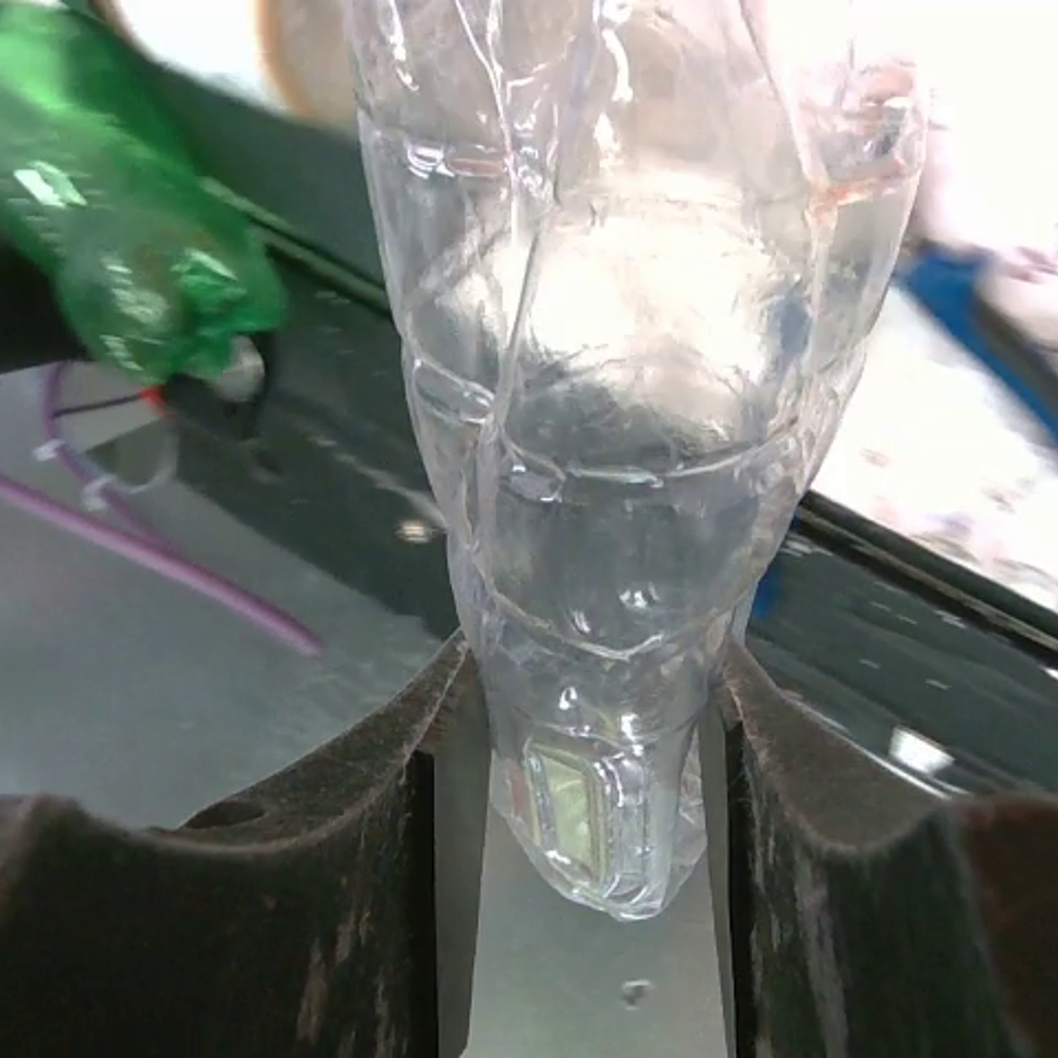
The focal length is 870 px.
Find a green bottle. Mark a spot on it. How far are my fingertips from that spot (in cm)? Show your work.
Where the fingertips would meet: at (607, 649), depth ≈ 14.9 cm
Green bottle: at (49, 126), depth ≈ 25.9 cm
Ahead = object depth - fingertip depth = 25.9 - 14.9 = 11.0 cm
Right of the fingertips ≈ -17.4 cm
Down from the fingertips ≈ -14.4 cm
Straight-line distance = √(ahead² + right² + down²) = √(11.0² + (-17.4)² + (-14.4)²) = 25.1 cm
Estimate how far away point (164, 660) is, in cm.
47.1
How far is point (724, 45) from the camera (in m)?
0.15
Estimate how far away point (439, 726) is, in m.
0.10
